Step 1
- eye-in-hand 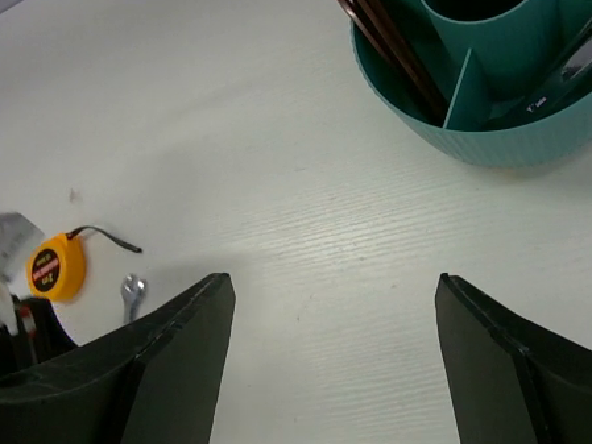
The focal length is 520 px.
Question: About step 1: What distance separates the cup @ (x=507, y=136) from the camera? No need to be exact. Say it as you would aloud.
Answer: Twenty-three centimetres

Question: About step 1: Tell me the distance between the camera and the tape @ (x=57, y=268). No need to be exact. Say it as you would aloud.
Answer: Forty-seven centimetres

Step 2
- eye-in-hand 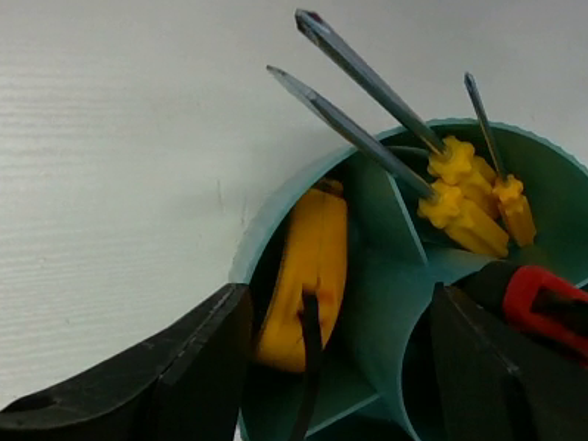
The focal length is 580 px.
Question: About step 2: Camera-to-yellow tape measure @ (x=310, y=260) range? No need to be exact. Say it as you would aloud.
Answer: Eighteen centimetres

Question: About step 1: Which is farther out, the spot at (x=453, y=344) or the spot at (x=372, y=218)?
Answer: The spot at (x=372, y=218)

